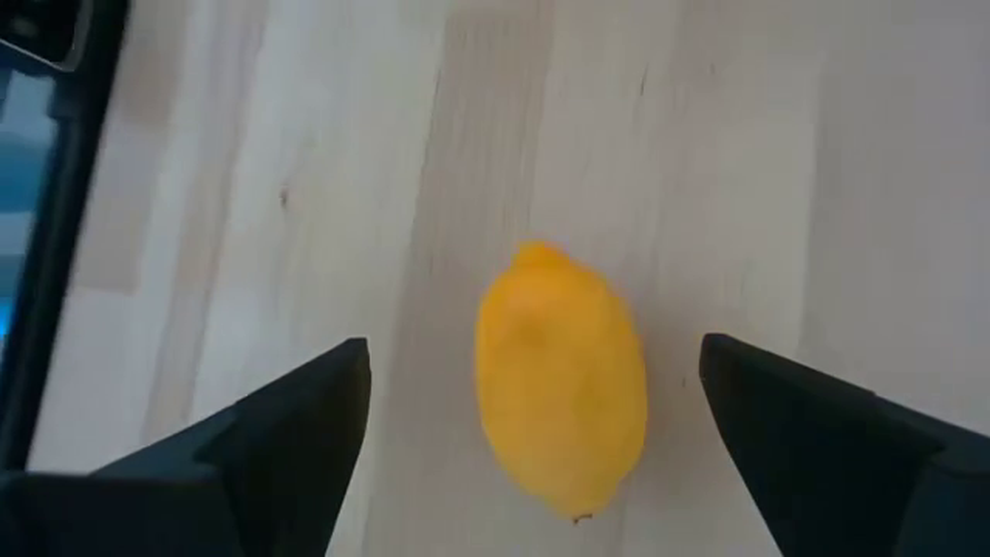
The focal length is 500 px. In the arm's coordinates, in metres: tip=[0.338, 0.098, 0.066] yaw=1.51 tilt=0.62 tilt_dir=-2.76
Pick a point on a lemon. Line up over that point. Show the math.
Lemon: at (560, 379)
Spot straight below the gripper: (560, 367)
Error right in the picture ≈ 0.000 m
Error up in the picture ≈ -0.003 m
Picture right, in the arm's axes = (cos(yaw), sin(yaw)) = (cos(1.51), sin(1.51)) = (0.061, 0.998)
Picture up, in the arm's axes = (-sin(yaw), cos(yaw)) = (-0.998, 0.061)
Move = error right × picture right + error up × picture up = 0.000 × (0.061, 0.998) + (-0.003) × (-0.998, 0.061) = (0.003, 0.000) m
New position = tip + move = (0.338, 0.098) + (0.003, 0.000) = (0.341, 0.098) m
Distance to move = √(0.003² + 0.000²) = 0.003 m
Lined up already (within 0.02 m)? 0.003 < 0.02, so yes
